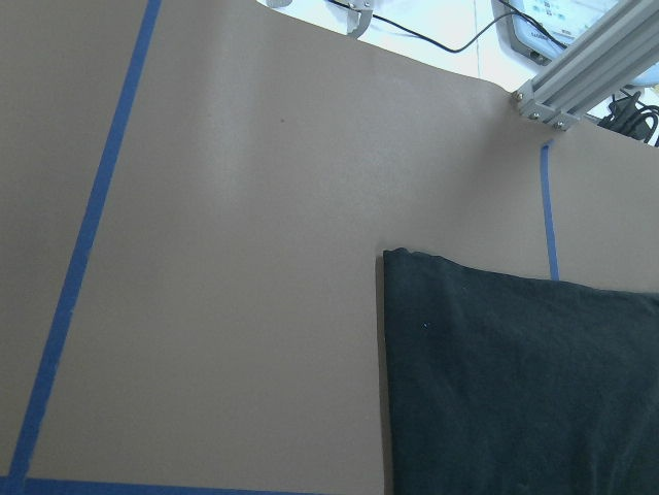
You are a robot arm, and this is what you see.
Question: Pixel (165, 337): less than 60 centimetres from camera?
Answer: Yes

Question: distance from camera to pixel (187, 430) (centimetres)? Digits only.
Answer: 30.3

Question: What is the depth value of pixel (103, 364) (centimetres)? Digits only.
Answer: 29.9

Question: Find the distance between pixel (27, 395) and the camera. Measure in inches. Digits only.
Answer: 11.0

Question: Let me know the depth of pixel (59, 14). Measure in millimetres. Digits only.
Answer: 365

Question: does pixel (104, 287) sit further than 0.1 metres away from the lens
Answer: Yes

